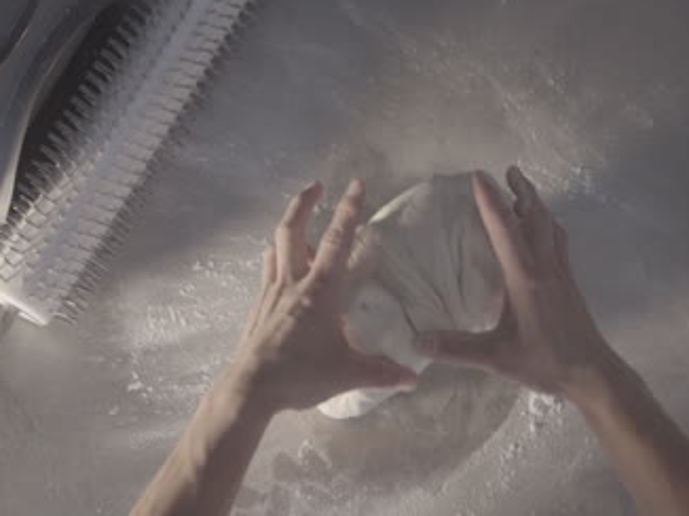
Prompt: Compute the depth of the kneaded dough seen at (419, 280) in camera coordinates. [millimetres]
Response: 819

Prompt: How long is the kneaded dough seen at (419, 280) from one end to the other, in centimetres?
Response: 19.0

